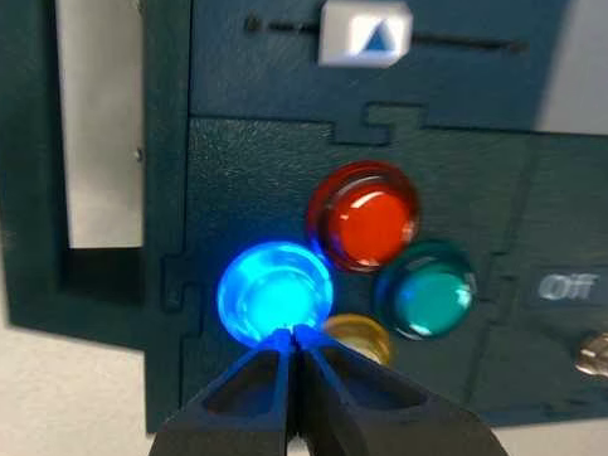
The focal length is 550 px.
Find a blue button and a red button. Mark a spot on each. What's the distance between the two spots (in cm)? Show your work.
Blue button: pixel (275, 294), depth ~ 14.8 cm
Red button: pixel (363, 214), depth ~ 14.5 cm
Offset in the image plane ~ 3.1 cm
Depth offset = 14.8 - 14.5 = 0.3 cm
Distance = sqrt(offset in the image plane**2 + depth offset**2) = sqrt(3.1**2 + 0.3**2) = 3.1 cm
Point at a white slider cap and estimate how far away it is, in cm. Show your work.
Location: (365, 33)
Edges: (319, 32), (412, 32)
Apparent size = 412 - 319 = 93 px
Real size ~ 2.1 cm
Distance = focal length * real size / apparent size = 550 * 2.1 / 93 = 12.4 cm
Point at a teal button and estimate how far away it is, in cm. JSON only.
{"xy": [426, 299], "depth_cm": 16.0}
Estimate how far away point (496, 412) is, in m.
0.20
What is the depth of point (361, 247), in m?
0.15
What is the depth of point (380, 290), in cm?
16.3
